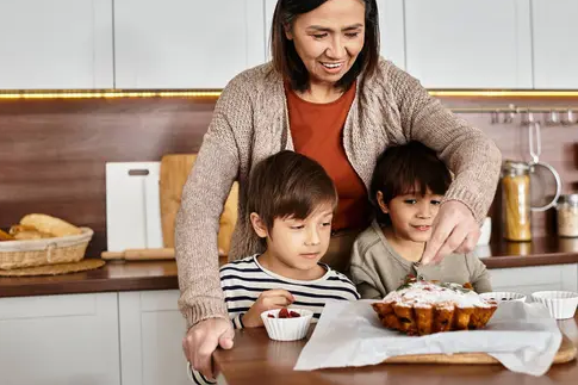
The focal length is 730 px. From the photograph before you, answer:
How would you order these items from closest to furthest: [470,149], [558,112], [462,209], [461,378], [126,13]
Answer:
[461,378], [462,209], [470,149], [126,13], [558,112]

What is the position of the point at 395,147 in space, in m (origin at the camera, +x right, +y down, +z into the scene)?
(0.22, -0.09, 1.53)

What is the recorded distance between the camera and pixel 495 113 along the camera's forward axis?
2.76m

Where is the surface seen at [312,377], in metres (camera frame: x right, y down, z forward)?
(0.03, 0.21, 0.83)

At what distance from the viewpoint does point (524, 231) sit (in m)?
2.58

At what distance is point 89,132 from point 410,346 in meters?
1.82

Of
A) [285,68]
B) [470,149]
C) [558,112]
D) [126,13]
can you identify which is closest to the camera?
[470,149]

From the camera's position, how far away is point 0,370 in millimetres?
1919

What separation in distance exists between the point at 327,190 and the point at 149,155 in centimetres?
119

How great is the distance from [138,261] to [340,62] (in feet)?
3.94

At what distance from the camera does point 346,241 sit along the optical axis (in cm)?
162

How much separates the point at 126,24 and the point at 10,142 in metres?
0.58

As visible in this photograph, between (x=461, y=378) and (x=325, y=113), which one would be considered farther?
(x=325, y=113)

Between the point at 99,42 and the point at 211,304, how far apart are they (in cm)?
136

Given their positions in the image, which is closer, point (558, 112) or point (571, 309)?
point (571, 309)

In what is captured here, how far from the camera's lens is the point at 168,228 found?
7.77ft

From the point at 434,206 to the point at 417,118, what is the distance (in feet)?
0.86

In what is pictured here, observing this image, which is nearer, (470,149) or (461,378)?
(461,378)

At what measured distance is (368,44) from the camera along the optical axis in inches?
56.9

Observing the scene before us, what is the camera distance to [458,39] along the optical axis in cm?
245

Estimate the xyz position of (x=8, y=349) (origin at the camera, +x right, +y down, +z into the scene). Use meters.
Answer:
(-0.73, 0.41, 1.92)

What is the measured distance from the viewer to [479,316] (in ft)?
3.10

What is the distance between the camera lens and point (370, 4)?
4.50ft
